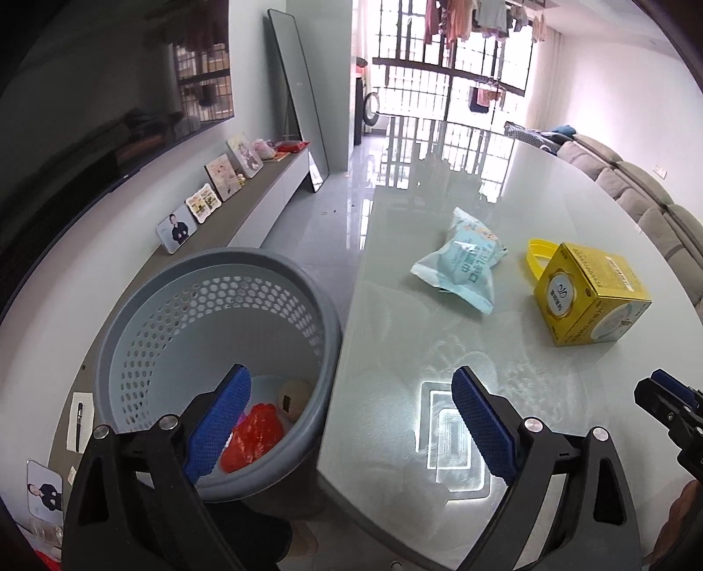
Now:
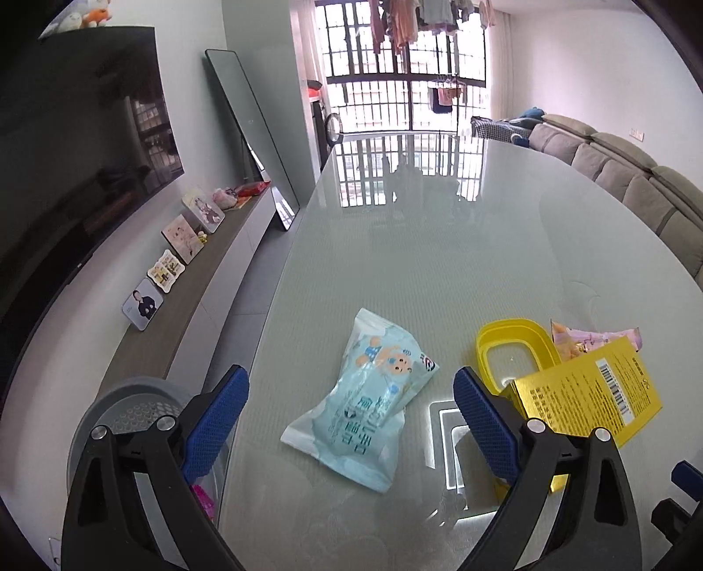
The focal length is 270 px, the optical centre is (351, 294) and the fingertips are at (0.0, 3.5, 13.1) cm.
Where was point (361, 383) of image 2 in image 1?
[470, 237]
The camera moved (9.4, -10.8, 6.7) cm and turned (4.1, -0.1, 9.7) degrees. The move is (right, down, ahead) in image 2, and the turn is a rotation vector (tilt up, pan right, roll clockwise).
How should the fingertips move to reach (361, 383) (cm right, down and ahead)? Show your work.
Same point in image 1: (470, 237)
Lens distortion: too large to triangulate
Depth by eye ≈ 16.0 cm
Right of the camera ≈ 0.6 cm
Down from the camera ≈ 5.5 cm
From the fingertips = (right, down, depth) - fingertips = (0.6, 5.5, 16.0) - (0.0, 3.5, 13.1) = (0.6, 2.0, 2.9) cm
If I closed now, would that point be between the fingertips? no
